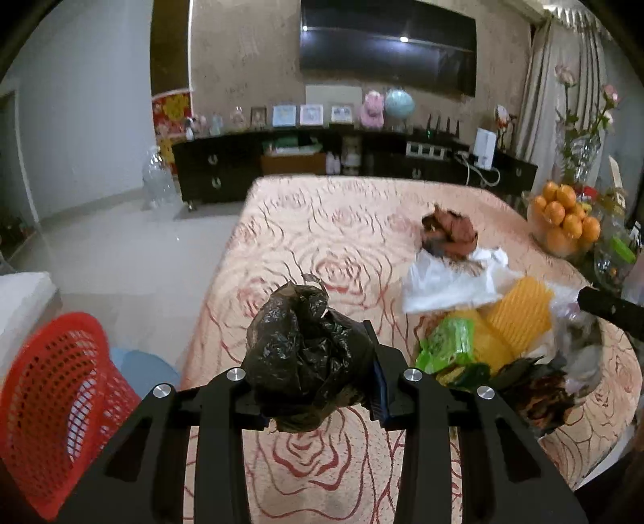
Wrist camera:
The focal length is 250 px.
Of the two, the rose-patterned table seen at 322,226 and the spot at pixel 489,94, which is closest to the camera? rose-patterned table seen at 322,226
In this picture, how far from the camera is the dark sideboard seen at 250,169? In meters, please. 1.240
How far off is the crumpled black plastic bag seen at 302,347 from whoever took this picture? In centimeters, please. 8.8
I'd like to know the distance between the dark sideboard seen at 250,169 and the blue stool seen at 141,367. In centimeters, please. 117.7
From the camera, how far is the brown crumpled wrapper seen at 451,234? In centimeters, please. 29.9
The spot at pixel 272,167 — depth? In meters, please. 1.277
